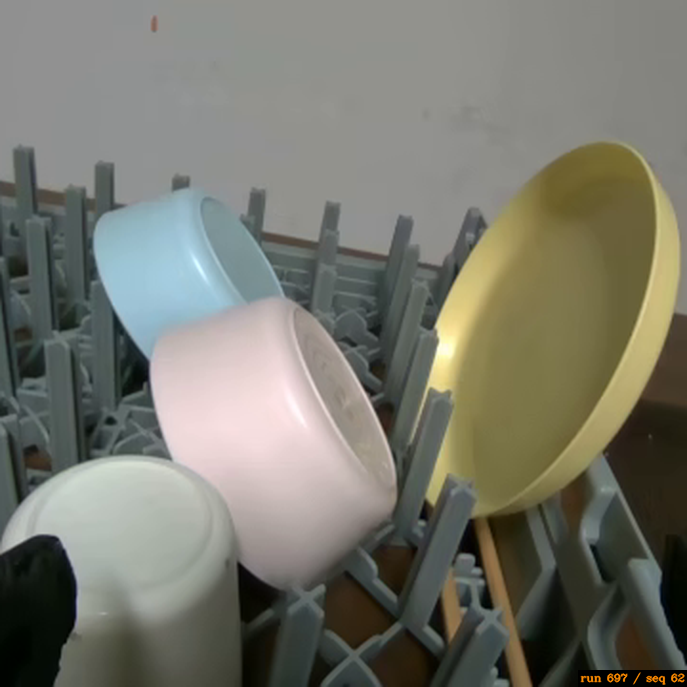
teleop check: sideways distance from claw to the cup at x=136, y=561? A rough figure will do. left 2 inches
